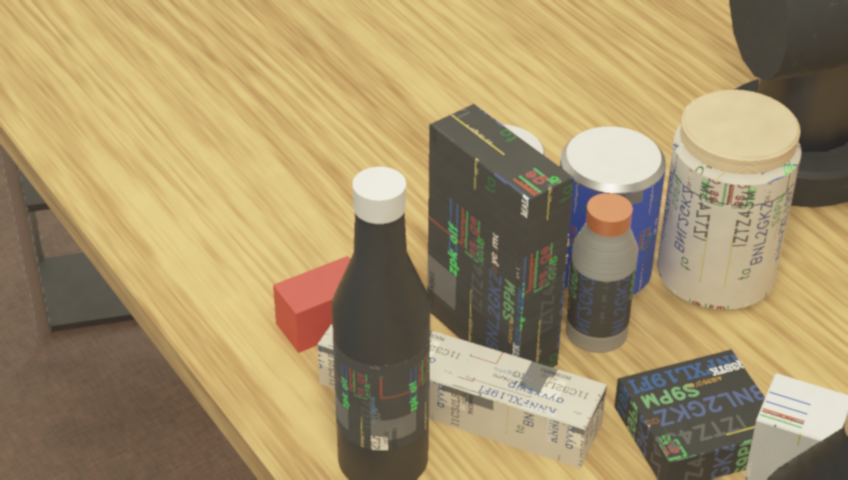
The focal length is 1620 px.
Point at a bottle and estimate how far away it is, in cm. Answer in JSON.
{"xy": [381, 341], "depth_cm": 95.4}
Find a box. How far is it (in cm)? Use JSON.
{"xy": [496, 236], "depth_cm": 105.0}
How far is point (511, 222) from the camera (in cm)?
102.8
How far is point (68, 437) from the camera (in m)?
2.216
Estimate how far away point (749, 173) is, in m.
1.088
